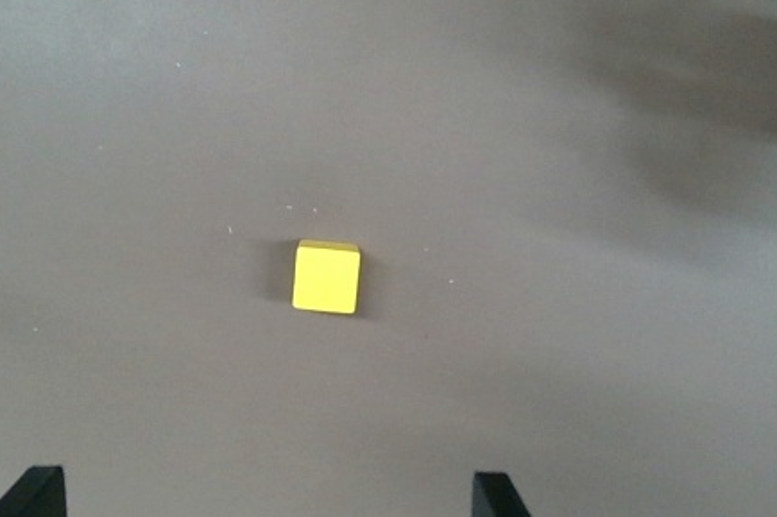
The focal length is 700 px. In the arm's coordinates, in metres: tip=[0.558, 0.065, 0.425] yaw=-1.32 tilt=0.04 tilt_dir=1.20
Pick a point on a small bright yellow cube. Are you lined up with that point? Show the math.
Small bright yellow cube: at (326, 278)
Spot straight below the gripper: (317, 267)
Error right in the image ≈ 0.007 m
Error up in the image ≈ -0.008 m
Image right, in the arm's axes = (cos(yaw), sin(yaw)) = (cos(-1.32), sin(-1.32)) = (0.248, -0.969)
Image up, in the arm's axes = (-sin(yaw), cos(yaw)) = (0.969, 0.248)
Move = error right × image right + error up × image up = 0.007 × (0.248, -0.969) + (-0.008) × (0.969, 0.248) = (-0.006, -0.009) m
New position = tip + move = (0.558, 0.065) + (-0.006, -0.009) = (0.552, 0.056) m
Distance to move = √((-0.006)² + (-0.009)²) = 0.011 m
Lined up (within 0.02 m)? 0.011 < 0.02, so yes
